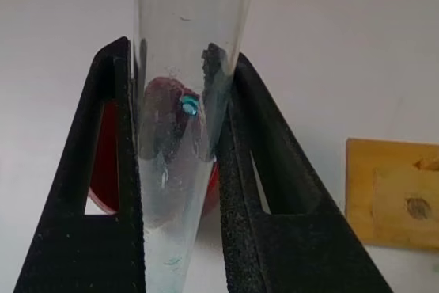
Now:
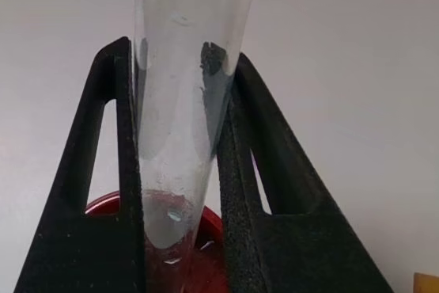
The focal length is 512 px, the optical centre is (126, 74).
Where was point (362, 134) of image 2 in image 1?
[308, 49]
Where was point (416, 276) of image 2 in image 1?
[347, 142]
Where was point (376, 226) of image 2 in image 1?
[320, 113]
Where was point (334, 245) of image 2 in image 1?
on the gripper
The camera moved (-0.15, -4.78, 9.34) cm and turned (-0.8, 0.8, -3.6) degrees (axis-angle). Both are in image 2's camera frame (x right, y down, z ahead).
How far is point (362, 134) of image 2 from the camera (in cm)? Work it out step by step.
Same point in image 1: (308, 49)
Lens distortion: small
Without the rotation = (308, 49) rotated by (0.8, -0.8, 3.6) degrees = (302, 53)
Disparity in y = 53 - 134 = -81 px
Pixels from centre = 53 - 74 = -21 px
Depth = (focal length * move down - pixels from centre * move ahead) / disparity = (512 * (-4.78) - (-21) * 9.34) / (-81) = (-2447.36 - (-196.14)) / (-81) = -2251.22 / (-81) = 27.8 cm
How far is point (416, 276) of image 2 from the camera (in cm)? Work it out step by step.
Same point in image 1: (347, 142)
Lens distortion: small
Without the rotation = (347, 142) rotated by (0.8, -0.8, 3.6) degrees = (334, 148)
Disparity in y = 148 - 276 = -128 px
Pixels from centre = 148 - 74 = 74 px
Depth = (focal length * move down - pixels from centre * move ahead) / disparity = (512 * (-4.78) - 74 * 9.34) / (-128) = (-2447.36 - 691.16) / (-128) = -3138.52 / (-128) = 24.5 cm
